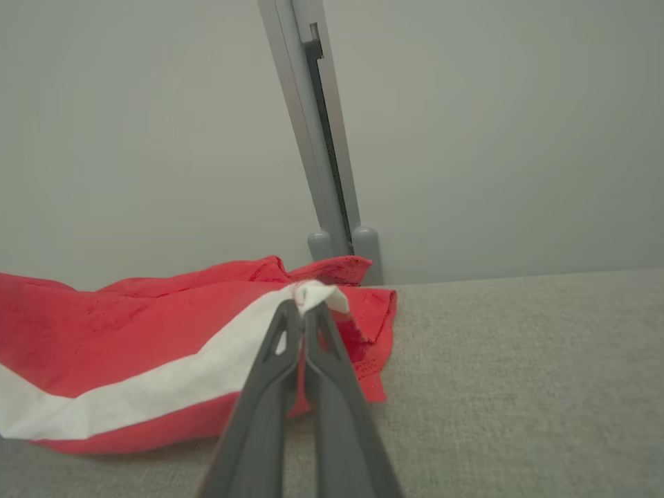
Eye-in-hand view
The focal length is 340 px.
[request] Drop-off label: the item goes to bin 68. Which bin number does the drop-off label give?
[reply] Bin 68
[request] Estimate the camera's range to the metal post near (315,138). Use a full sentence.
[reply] The metal post near (315,138) has a depth from the camera of 480 mm.
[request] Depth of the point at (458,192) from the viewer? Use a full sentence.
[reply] The point at (458,192) sits 491 mm from the camera.
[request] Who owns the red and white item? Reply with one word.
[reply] Unknown
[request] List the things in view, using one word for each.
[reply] Cloth, gripper, post, wall
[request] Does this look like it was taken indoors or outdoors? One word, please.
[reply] Indoors
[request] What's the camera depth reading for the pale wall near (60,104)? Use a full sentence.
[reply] Along the camera's viewing axis, the pale wall near (60,104) is 490 mm out.
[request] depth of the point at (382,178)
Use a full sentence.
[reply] The distance from the camera to the point at (382,178) is 496 mm.
